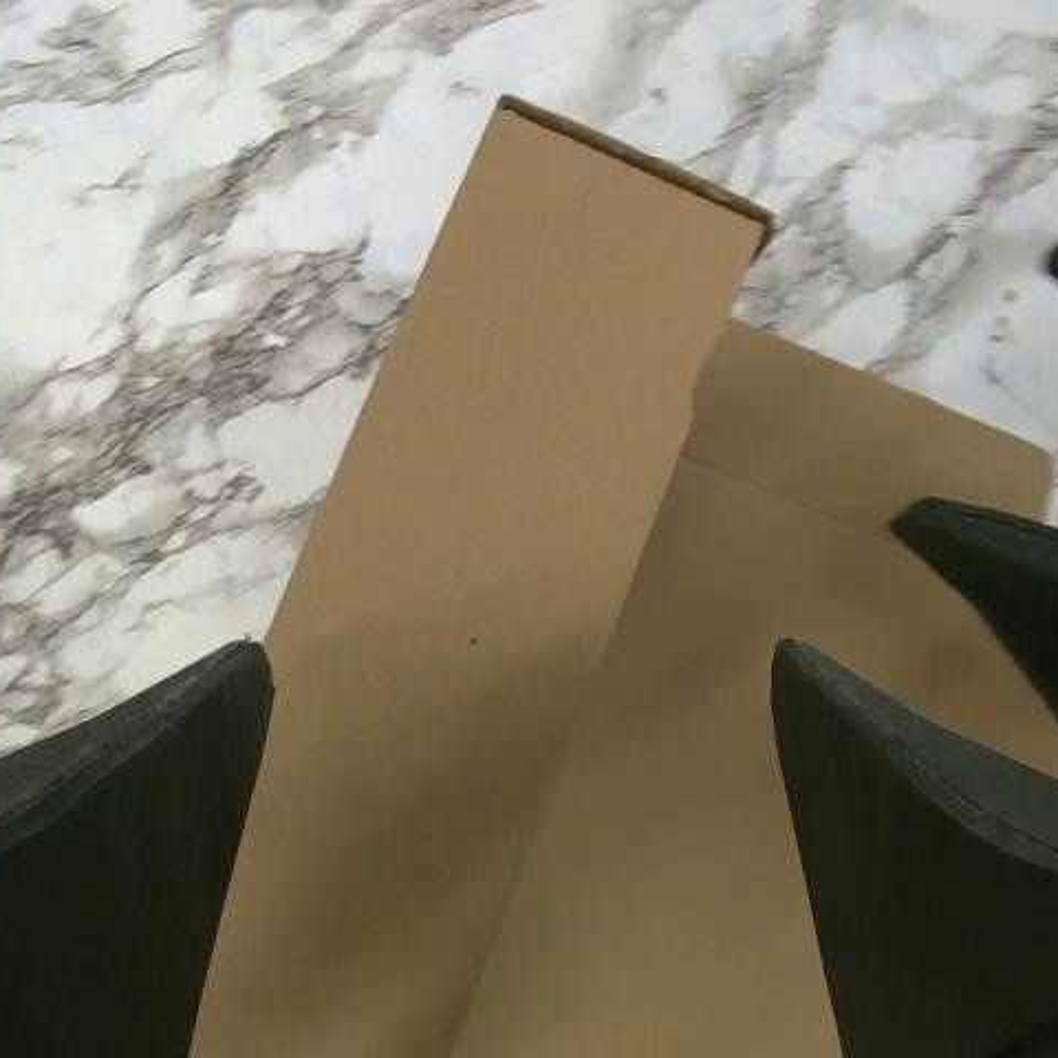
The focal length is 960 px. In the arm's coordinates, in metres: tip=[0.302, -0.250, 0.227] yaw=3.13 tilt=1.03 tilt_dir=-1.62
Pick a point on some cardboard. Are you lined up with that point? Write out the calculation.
Cardboard: pixel (629, 474)
Where the gripper would land, going straight down: (512, 666)
Offset right in the picture ≈ 0.023 m
Offset up in the picture ≈ 0.036 m
Picture right, in the arm's axes = (cos(yaw), sin(yaw)) = (cos(3.13), sin(3.13)) = (-1.000, 0.012)
Picture up, in the arm's axes = (-sin(yaw), cos(yaw)) = (-0.012, -1.000)
Move = offset right × picture right + offset up × picture up = 0.023 × (-1.000, 0.012) + 0.036 × (-0.012, -1.000) = (-0.023, -0.036) m
Target = tip + move = (0.302, -0.250) + (-0.023, -0.036) = (0.279, -0.286) m
Length of the move = √((-0.023)² + (-0.036)²) = 0.043 m
Lined up (within 0.02 m)? 0.043 ≥ 0.02, so no
